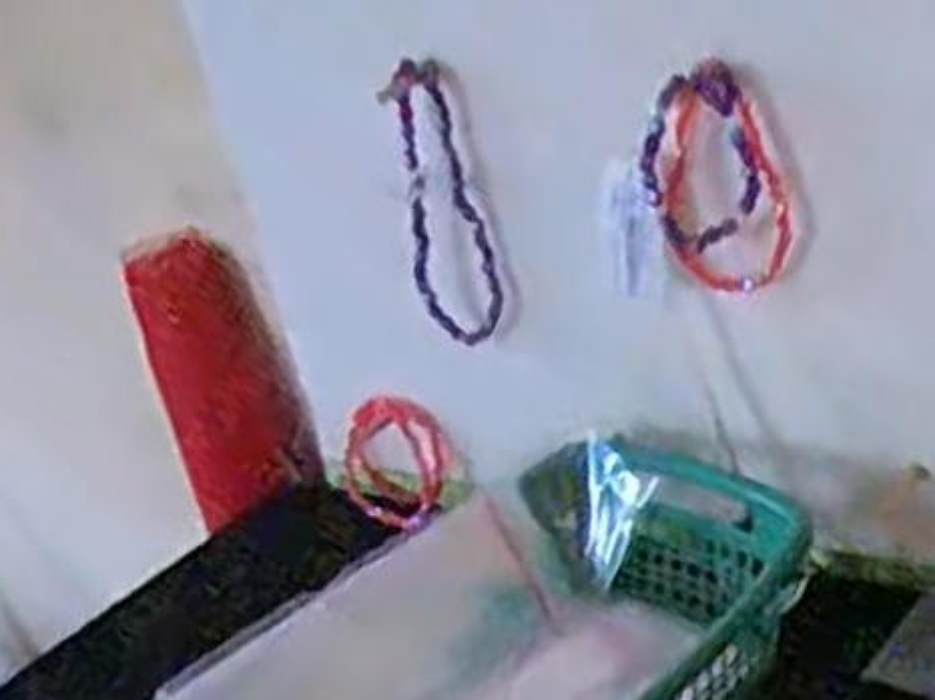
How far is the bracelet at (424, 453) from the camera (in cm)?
71.4
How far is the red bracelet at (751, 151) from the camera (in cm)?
53.4
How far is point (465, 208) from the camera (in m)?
0.592
